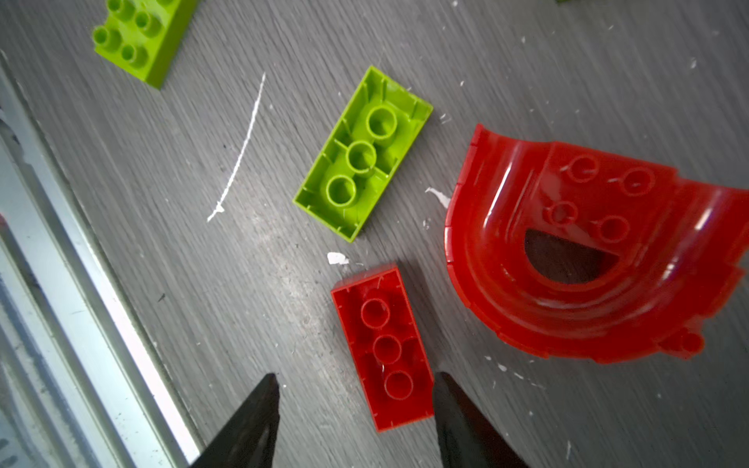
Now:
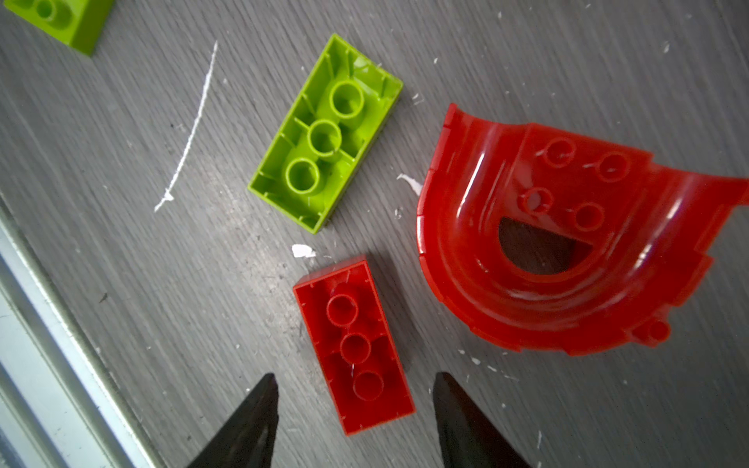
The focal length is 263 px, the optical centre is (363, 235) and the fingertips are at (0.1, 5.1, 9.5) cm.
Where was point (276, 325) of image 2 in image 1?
[311, 327]
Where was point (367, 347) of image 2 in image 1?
[398, 348]
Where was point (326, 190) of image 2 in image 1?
[360, 202]
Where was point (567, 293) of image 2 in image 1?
[594, 302]
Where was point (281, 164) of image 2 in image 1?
[321, 180]
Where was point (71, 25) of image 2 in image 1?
[147, 65]
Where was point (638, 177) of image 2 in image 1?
[663, 191]
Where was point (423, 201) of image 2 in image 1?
[451, 213]
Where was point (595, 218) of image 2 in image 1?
[620, 231]
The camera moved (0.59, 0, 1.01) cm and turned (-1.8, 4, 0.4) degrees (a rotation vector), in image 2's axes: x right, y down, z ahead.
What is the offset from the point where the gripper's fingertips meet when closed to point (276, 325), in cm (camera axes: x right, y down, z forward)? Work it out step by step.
Match in image 1: (311, 327)
Lens distortion: small
Without the rotation = (311, 327) rotated by (1.8, -4, -0.4) degrees = (293, 320)
Parallax in x = 293 - 276 = 17 px
Pixels from centre = 293 - 363 = -70 px
Depth = (focal length × move right - pixels from centre × move ahead) / parallax = (263 × 0.59 - (-70) × 1.01) / 17 = (155.17 - (-70.7)) / 17 = 225.87 / 17 = 13.3 cm
Right of the camera ≈ -4.4 cm
Down from the camera ≈ 4.3 cm
Offset = (right, down, depth) - fingertips = (-4.4, 4.3, 13.3) - (0.1, 5.1, 9.5) = (-4.5, -0.8, 3.8) cm
Between the fingers? no
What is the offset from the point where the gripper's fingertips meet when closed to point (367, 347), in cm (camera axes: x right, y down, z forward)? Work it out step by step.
Match in image 1: (398, 348)
Lens distortion: small
Without the rotation = (398, 348) rotated by (1.8, -4, -0.4) degrees = (380, 337)
Parallax in x = 380 - 367 = 13 px
Pixels from centre = 380 - 363 = 17 px
Depth = (focal length × move right - pixels from centre × move ahead) / parallax = (263 × 0.59 - 17 × 1.01) / 13 = (155.17 - 17.17) / 13 = 138 / 13 = 10.6 cm
Right of the camera ≈ 0.2 cm
Down from the camera ≈ 4.2 cm
Offset = (right, down, depth) - fingertips = (0.2, 4.2, 10.6) - (0.1, 5.1, 9.5) = (0.1, -0.9, 1.1) cm
Between the fingers? maybe
